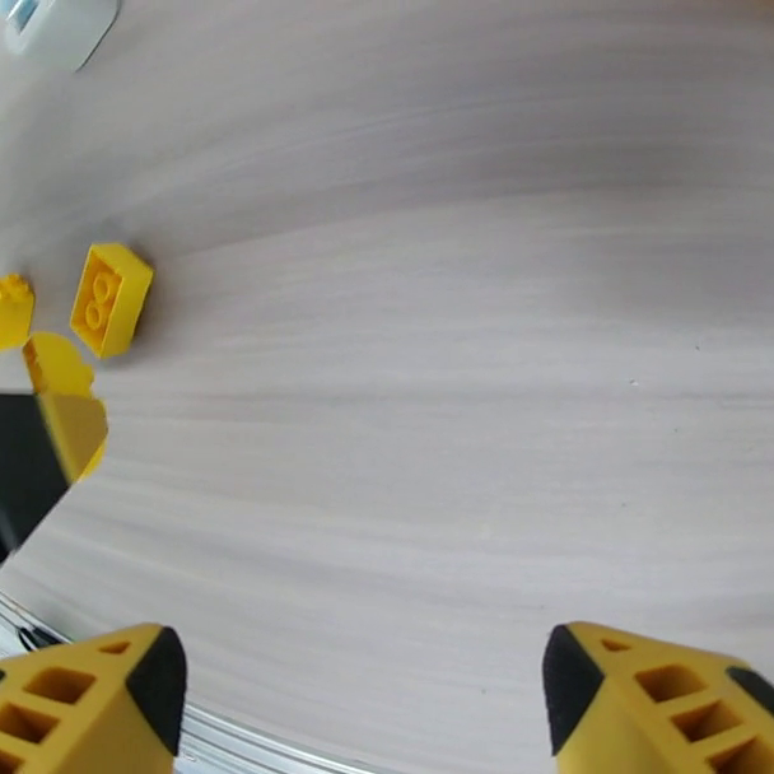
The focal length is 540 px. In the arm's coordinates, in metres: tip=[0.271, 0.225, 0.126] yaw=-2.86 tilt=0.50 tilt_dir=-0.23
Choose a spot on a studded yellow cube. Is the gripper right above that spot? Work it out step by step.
Studded yellow cube: at (3, 297)
Spot straight below the gripper: (513, 459)
Offset right in the picture: about -0.295 m
Offset up in the picture: about 0.064 m
Picture right, in the arm's axes = (cos(yaw), sin(yaw)) = (cos(-2.86), sin(-2.86)) = (-0.961, -0.278)
Picture up, in the arm's axes = (-sin(yaw), cos(yaw)) = (0.278, -0.961)
Move = offset right * picture right + offset up * picture up = -0.295 * (-0.961, -0.278) + 0.064 * (0.278, -0.961) = (0.301, 0.021) m
New position = tip + move = (0.271, 0.225) + (0.301, 0.021) = (0.572, 0.246) m
Length of the move = sqrt(0.301^2 + 0.021^2) = 0.302 m
Lined up (within 0.02 m)? 0.302 >= 0.02, so no
